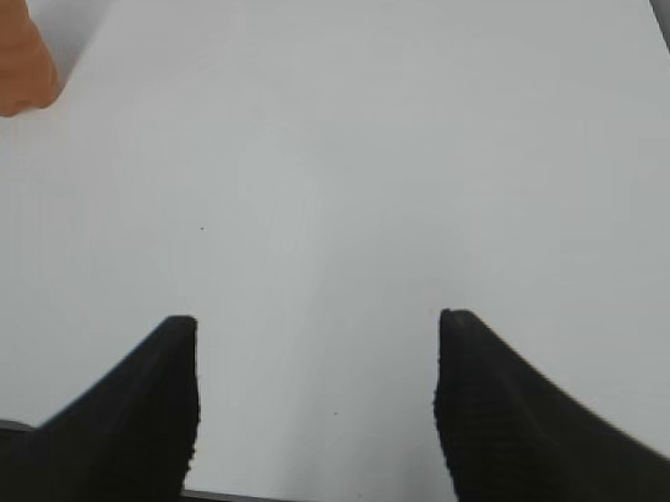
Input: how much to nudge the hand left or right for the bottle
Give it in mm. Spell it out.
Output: Left by two hundred thirteen millimetres.
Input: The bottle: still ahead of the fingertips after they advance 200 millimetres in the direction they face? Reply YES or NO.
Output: YES.
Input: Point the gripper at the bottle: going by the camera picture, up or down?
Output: Up.
